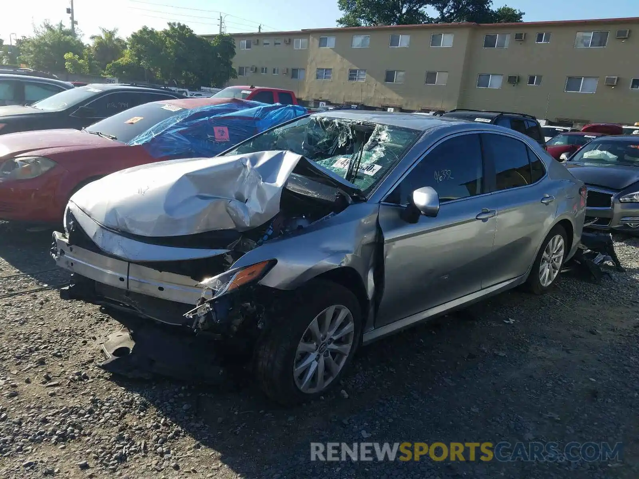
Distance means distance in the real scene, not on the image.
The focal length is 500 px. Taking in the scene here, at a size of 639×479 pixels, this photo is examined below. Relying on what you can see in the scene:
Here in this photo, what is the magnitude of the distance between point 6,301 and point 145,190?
179 centimetres

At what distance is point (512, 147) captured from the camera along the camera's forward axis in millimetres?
4414

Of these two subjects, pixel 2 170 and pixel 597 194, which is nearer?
pixel 2 170

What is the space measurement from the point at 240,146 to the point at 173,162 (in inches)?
33.0

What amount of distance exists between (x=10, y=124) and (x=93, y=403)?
6223 millimetres

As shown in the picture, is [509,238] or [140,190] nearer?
[140,190]

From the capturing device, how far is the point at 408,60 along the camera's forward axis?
35.5m

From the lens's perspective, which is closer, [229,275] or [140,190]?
[229,275]

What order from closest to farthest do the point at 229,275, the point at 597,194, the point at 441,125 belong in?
the point at 229,275 < the point at 441,125 < the point at 597,194

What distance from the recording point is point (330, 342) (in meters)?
3.00

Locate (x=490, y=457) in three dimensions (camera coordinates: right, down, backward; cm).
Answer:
(94, 120, -275)

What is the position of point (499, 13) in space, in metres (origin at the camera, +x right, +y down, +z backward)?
(16.94, -21.35, -47.31)

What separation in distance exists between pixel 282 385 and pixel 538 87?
33.8 m

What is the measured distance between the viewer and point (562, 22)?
99.0 ft

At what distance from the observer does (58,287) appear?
4273 millimetres

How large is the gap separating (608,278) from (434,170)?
141 inches

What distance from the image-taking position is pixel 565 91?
3083 centimetres

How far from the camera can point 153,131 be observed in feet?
20.3

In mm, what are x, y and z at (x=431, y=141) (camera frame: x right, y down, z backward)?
(809, -711, -3621)

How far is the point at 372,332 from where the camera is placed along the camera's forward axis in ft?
10.9

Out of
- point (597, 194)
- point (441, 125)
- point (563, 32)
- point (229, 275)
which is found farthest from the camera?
point (563, 32)

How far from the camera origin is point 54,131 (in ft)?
20.3

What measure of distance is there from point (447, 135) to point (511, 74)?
106ft
